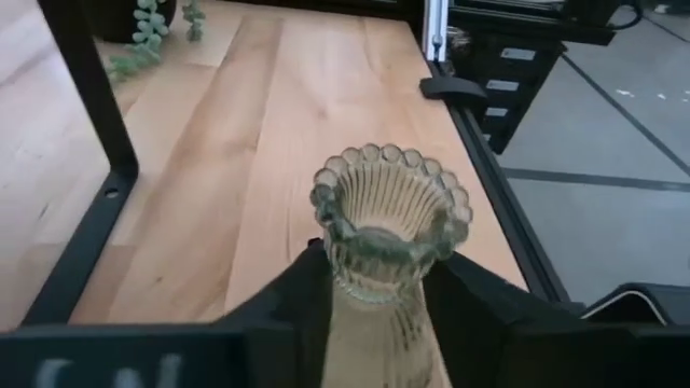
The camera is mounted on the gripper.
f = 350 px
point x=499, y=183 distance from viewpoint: 24 centimetres
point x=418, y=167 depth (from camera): 10 centimetres
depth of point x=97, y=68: 15 centimetres
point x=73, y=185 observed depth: 19 centimetres
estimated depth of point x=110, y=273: 16 centimetres
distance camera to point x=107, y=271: 16 centimetres
